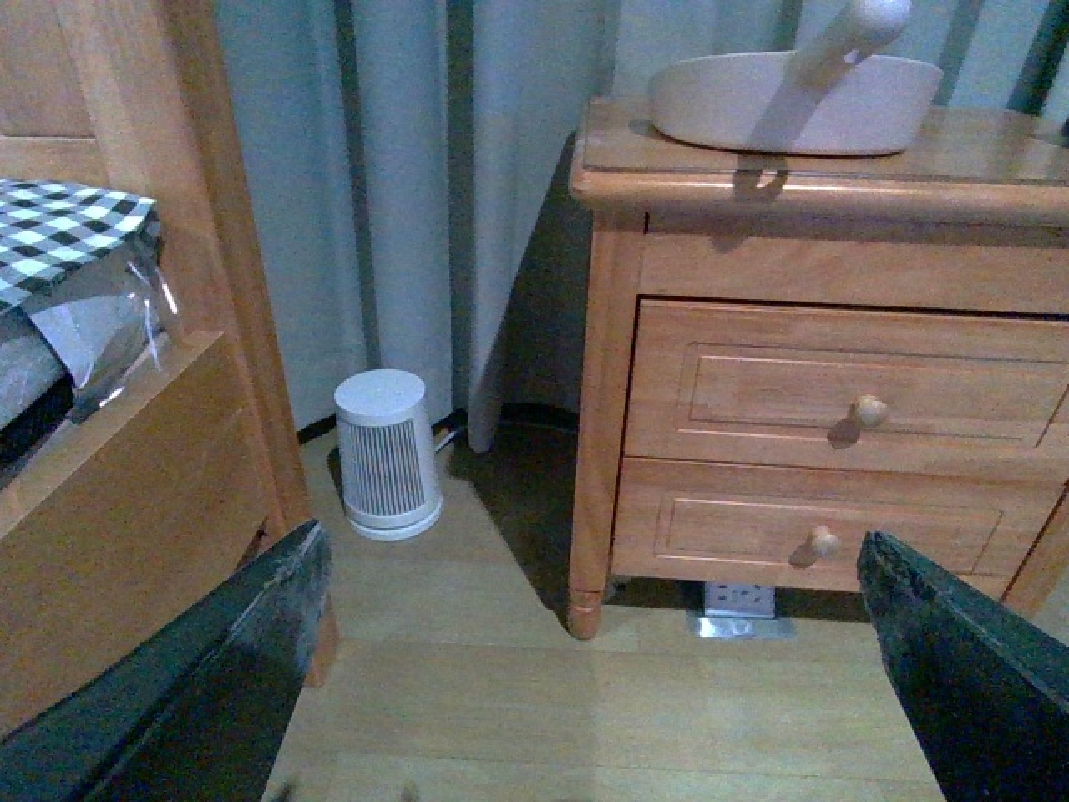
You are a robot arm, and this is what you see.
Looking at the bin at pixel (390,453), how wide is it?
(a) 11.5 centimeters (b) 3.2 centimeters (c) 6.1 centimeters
(a) 11.5 centimeters
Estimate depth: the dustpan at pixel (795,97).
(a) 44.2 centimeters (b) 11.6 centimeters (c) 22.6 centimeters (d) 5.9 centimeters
(a) 44.2 centimeters
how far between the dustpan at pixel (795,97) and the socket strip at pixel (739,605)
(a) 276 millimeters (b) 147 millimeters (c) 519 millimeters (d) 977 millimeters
(c) 519 millimeters
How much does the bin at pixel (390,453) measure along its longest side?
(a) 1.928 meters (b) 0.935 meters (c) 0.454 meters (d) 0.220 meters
(d) 0.220 meters
